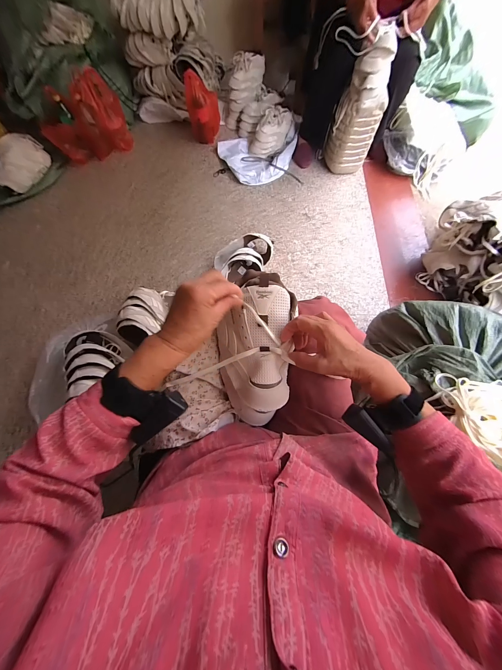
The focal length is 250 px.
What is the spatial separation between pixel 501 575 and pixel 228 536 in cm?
23.3

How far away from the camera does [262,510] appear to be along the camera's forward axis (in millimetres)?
217

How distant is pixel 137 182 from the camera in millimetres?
1218

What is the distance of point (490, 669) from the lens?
0.16m

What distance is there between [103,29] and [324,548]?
2.03m

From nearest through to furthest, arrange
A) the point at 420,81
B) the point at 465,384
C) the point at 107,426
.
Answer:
1. the point at 107,426
2. the point at 465,384
3. the point at 420,81

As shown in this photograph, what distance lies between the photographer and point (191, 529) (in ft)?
0.66

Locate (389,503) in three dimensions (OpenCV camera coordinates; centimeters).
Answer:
(30.9, 37.6, 54.8)

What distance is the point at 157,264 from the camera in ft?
3.40

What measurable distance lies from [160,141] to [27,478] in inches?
65.85

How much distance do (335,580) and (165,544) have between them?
13.4cm

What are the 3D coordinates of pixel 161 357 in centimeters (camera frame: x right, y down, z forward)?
(-10.5, 2.7, 28.6)

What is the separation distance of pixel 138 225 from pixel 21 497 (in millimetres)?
1153

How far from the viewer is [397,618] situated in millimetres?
171

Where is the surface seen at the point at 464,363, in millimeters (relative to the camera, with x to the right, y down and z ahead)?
(488, 66, 564)

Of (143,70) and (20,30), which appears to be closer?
(20,30)

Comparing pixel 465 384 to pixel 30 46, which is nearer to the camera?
pixel 465 384

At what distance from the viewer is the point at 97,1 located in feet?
3.80

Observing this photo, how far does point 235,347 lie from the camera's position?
407 mm

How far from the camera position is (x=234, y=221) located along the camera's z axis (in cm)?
113.2

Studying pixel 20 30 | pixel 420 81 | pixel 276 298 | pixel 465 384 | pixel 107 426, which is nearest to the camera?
pixel 107 426

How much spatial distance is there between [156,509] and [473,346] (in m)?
0.73

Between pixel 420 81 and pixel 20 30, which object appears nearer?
pixel 20 30
